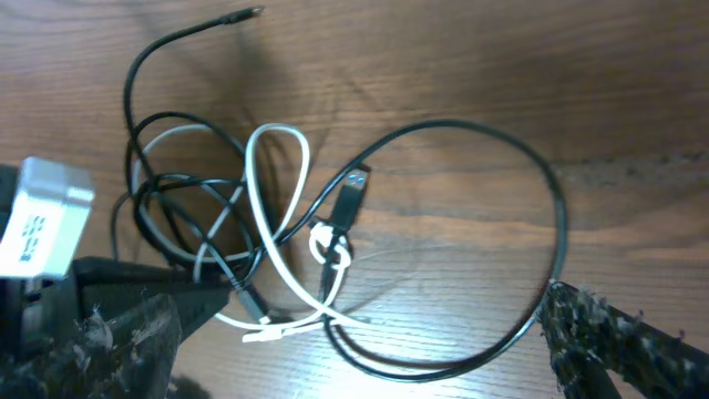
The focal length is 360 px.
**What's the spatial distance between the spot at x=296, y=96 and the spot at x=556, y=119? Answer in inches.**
6.6 inches.

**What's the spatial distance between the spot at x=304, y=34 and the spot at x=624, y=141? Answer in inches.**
8.4 inches.

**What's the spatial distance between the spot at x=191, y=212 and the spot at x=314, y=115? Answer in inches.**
5.0 inches.

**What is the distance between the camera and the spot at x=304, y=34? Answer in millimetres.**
260 millimetres.

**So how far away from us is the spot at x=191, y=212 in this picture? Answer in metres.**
0.284 metres.

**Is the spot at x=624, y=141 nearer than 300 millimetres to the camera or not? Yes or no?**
Yes.

